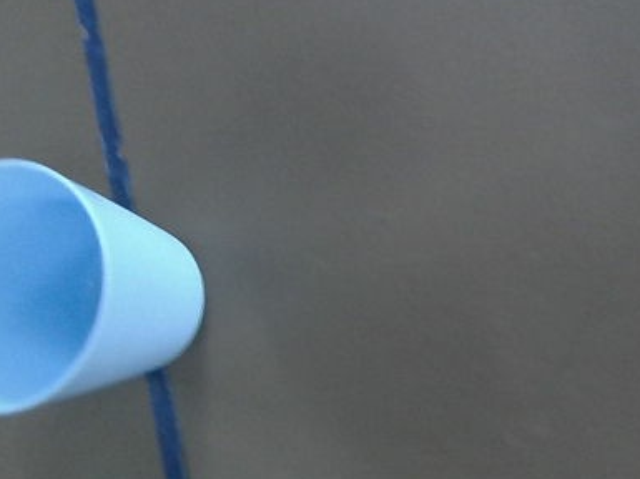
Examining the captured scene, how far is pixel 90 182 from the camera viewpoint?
1.115 ft

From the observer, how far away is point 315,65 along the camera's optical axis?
31.4 centimetres

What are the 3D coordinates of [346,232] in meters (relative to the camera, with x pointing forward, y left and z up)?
(0.301, -0.010, 0.003)

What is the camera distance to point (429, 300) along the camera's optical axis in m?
0.29

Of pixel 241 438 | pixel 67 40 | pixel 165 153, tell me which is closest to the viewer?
pixel 241 438

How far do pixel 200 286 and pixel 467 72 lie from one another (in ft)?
0.44

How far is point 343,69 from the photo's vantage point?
310 millimetres

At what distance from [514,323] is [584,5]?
12.3 centimetres

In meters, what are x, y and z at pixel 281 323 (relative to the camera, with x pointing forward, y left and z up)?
(0.305, 0.015, -0.033)

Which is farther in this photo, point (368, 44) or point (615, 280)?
point (368, 44)

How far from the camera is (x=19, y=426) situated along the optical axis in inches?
13.19

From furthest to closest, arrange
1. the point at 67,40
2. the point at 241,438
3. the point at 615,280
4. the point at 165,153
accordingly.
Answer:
the point at 67,40 → the point at 165,153 → the point at 241,438 → the point at 615,280

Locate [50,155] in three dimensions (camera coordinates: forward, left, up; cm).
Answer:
(34.8, 11.7, 3.7)

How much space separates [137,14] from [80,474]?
19.5 cm

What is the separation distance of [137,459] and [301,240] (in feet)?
0.36

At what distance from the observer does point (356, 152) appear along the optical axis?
304 millimetres

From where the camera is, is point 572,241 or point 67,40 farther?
point 67,40

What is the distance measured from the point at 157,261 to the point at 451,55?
136mm

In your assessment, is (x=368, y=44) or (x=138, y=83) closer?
(x=368, y=44)

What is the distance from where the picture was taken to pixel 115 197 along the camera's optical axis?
0.34 metres

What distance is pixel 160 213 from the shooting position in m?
0.33

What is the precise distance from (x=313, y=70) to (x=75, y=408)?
0.17 meters

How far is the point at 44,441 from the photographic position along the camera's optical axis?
1.084 feet
